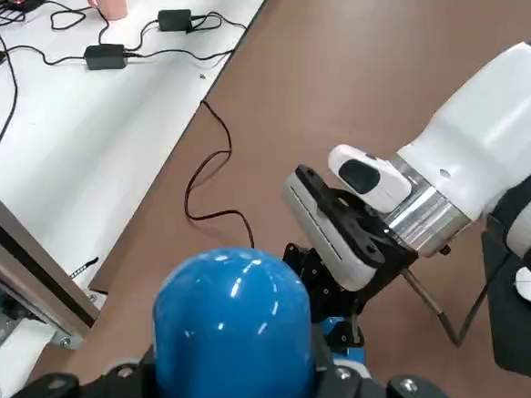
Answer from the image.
Fingers up or down in cam image for the lampshade seen at <229, 336>: up
the lampshade seen at <229, 336> distance to camera (millimeters): 99
